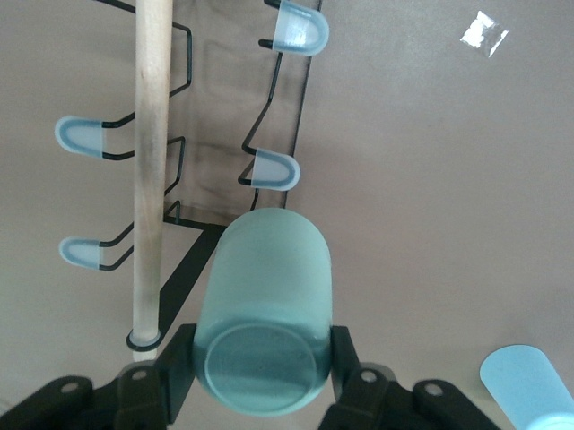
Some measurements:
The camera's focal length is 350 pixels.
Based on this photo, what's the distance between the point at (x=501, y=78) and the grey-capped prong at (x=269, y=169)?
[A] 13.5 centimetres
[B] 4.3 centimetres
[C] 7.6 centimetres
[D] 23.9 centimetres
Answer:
D
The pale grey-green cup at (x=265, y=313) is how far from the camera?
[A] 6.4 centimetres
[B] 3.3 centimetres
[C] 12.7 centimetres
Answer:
C
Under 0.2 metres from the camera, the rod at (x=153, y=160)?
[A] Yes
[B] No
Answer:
A
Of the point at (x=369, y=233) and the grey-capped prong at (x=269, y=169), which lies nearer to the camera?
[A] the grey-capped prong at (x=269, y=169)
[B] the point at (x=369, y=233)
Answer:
A
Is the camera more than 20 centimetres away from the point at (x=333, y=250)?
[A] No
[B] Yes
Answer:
B
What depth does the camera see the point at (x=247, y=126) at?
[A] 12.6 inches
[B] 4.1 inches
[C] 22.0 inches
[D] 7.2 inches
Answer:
A
